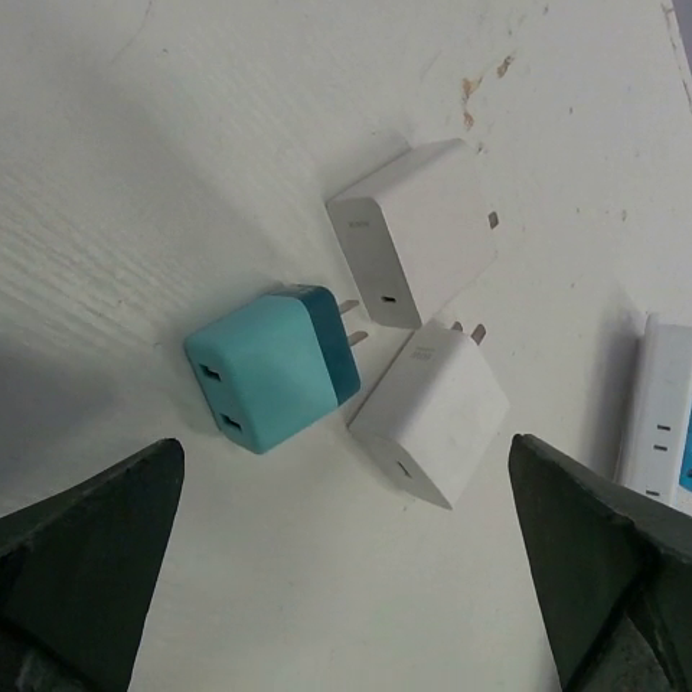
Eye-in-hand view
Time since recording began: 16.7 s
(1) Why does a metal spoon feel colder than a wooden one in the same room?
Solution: Metal conducts heat away from your hand faster than wood does.
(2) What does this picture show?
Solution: It shows three plug-in chargers, one teal and two white, on a pale surface between two dark gripper fingers.
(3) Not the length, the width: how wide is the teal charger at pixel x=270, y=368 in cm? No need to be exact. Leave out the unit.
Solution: 5
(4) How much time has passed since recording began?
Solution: 16.7 seconds
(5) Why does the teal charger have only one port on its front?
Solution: It actually has two ports.
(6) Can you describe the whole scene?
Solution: A teal charger and two white chargers sit close together on a worn, off-white surface. Dark gripper fingers reach in from the lower left and lower right. Part of a white object with small slots and a blue area shows at the right edge.
